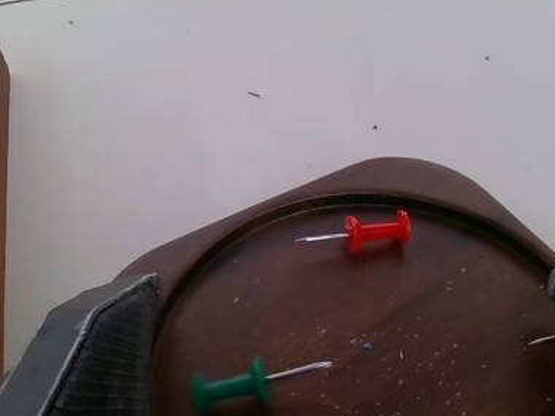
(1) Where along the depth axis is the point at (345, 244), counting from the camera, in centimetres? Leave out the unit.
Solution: 12.7
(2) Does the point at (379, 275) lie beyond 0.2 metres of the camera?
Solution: no
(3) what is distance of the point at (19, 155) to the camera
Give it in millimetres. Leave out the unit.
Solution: 162
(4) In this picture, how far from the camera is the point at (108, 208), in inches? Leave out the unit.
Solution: 5.7
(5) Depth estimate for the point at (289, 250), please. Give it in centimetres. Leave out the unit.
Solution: 12.7
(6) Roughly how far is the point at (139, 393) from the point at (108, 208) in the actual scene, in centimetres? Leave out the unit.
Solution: 6.7
